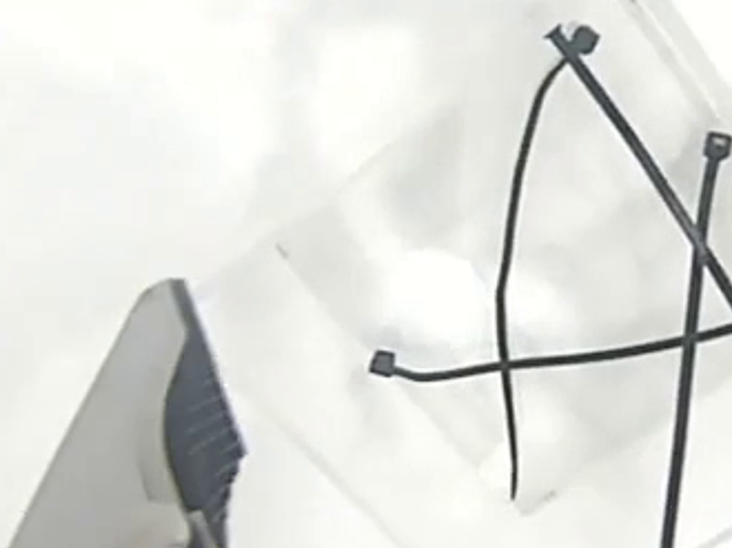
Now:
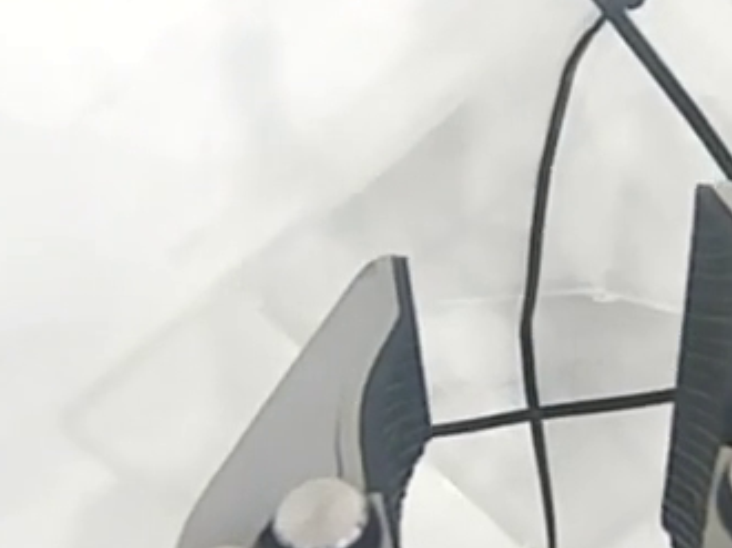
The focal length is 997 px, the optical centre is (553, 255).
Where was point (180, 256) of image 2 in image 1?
[233, 232]
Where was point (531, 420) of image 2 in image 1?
[501, 372]
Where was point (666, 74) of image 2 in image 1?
[609, 104]
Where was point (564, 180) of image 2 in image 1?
[534, 180]
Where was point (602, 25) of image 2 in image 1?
[563, 65]
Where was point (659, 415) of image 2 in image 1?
[599, 378]
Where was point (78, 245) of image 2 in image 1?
[155, 221]
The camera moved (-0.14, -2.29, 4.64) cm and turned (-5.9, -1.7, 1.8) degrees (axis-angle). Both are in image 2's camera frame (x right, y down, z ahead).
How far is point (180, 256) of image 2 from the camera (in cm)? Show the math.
Match in image 1: (233, 232)
Lens distortion: small
Without the rotation = (233, 232) rotated by (5.9, 1.7, -1.8) degrees = (261, 139)
Parallax in y = 139 - 256 = -117 px
Pixels from centre = 139 - 255 = -116 px
Depth = (focal length * move down - pixels from centre * move ahead) / parallax = (997 * (-2.29) - (-116) * 4.64) / (-117) = (-2283.13 - (-538.24)) / (-117) = -1744.89 / (-117) = 14.9 cm
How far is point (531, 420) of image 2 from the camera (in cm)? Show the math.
Match in image 1: (501, 372)
Lens distortion: small
Without the rotation = (501, 372) rotated by (5.9, 1.7, -1.8) degrees = (533, 270)
Parallax in y = 270 - 420 = -150 px
Pixels from centre = 270 - 255 = 15 px
Depth = (focal length * move down - pixels from centre * move ahead) / parallax = (997 * (-2.29) - 15 * 4.64) / (-150) = (-2283.13 - 69.6) / (-150) = -2352.73 / (-150) = 15.7 cm
